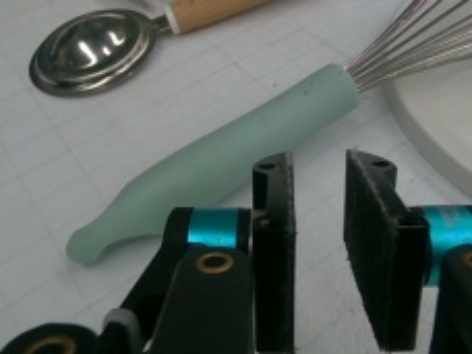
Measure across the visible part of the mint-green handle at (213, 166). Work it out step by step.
Physical size ≈ 13.3 cm
Edge pixels: (67, 254), (353, 83)
Size in pixels = √((353 - 67)² + (254 - 83)²) = 333 px
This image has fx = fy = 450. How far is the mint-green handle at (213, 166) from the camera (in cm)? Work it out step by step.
Distance from the camera = focal length · physical size / size in pixels = 450 · 13.3 / 333 = 18.0 cm
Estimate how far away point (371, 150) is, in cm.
20.0
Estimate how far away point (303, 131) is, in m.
0.188
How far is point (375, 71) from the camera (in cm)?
22.0
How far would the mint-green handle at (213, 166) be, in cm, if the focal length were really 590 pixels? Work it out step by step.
Distance from the camera = focal length · physical size / size in pixels = 590 · 13.3 / 333 = 23.6 cm
